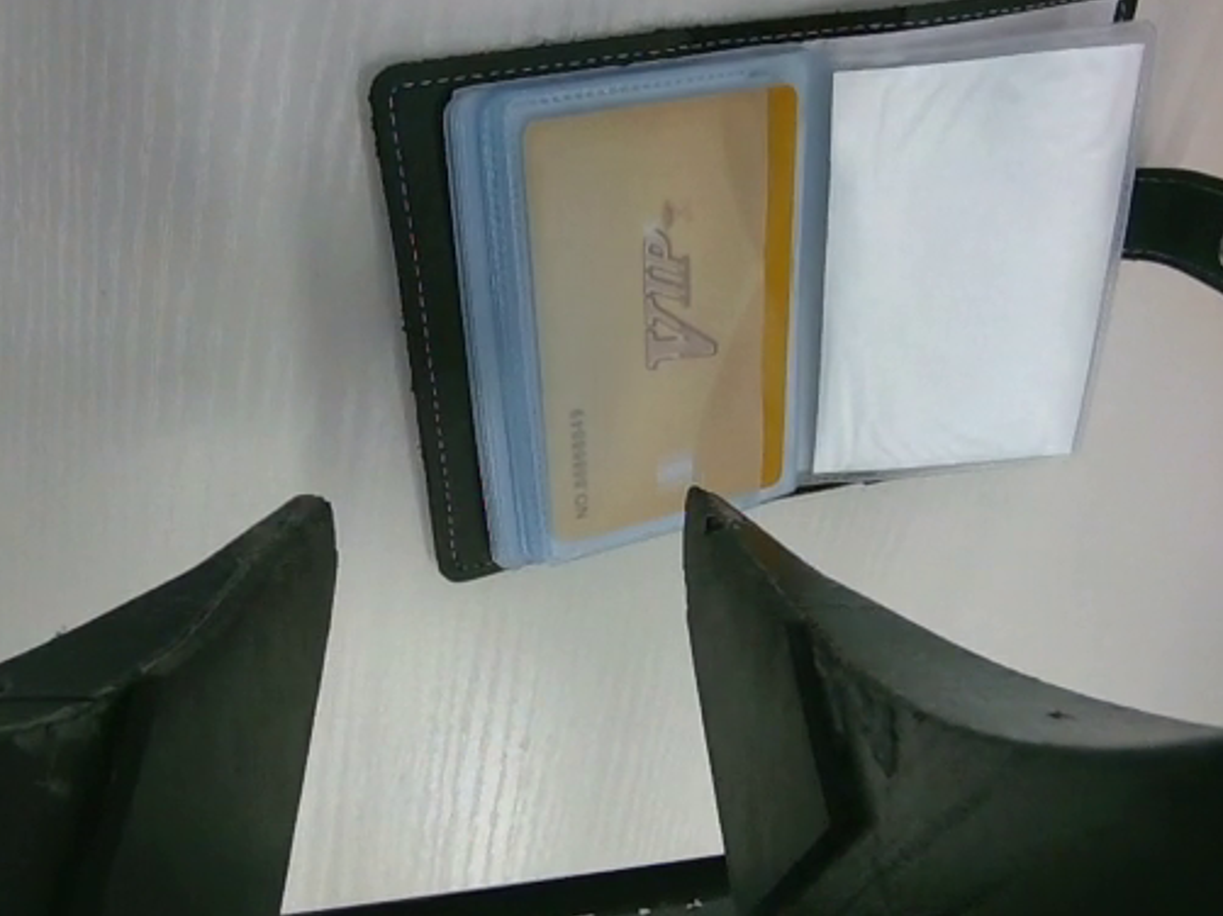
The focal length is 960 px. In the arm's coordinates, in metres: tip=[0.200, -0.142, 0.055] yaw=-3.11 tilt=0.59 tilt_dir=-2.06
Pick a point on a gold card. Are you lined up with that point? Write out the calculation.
Gold card: pixel (663, 200)
Where the gripper would land: (448, 434)
Error right in the image ≈ 0.040 m
Error up in the image ≈ 0.043 m
Image right, in the arm's axes = (cos(yaw), sin(yaw)) = (cos(-3.11), sin(-3.11)) = (-1.000, -0.032)
Image up, in the arm's axes = (-sin(yaw), cos(yaw)) = (0.032, -1.000)
Move = error right × image right + error up × image up = 0.040 × (-1.000, -0.032) + 0.043 × (0.032, -1.000) = (-0.039, -0.044) m
New position = tip + move = (0.200, -0.142) + (-0.039, -0.044) = (0.161, -0.186) m
Distance to move = √((-0.039)² + (-0.044)²) = 0.059 m
Lined up (within 0.02 m)? 0.059 ≥ 0.02, so no
